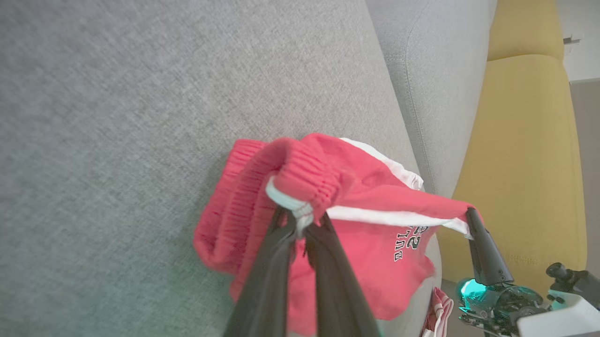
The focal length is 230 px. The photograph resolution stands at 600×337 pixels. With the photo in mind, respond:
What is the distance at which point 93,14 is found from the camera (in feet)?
0.304

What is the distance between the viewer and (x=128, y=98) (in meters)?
0.105

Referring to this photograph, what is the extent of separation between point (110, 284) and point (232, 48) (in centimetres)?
14.7

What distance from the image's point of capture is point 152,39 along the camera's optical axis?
11.1 cm

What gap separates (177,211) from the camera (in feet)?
0.408

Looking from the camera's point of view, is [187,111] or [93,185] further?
[187,111]

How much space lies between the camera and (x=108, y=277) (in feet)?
0.337

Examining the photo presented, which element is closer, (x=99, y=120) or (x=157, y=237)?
(x=99, y=120)

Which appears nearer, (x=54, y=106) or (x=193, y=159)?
(x=54, y=106)

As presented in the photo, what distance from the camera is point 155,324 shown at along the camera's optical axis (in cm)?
12.0

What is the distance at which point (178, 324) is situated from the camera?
12.9cm

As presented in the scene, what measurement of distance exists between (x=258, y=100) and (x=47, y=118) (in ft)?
0.356

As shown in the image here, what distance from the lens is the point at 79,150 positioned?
3.64 inches

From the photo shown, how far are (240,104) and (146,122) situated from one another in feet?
0.190

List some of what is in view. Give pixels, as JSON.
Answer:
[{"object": "yellow chair", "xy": [520, 154]}]

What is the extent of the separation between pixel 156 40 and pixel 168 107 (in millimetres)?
33

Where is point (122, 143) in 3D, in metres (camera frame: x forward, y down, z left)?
(0.104, -0.017, 0.082)

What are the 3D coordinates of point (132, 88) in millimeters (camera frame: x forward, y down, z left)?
(106, -43, 79)
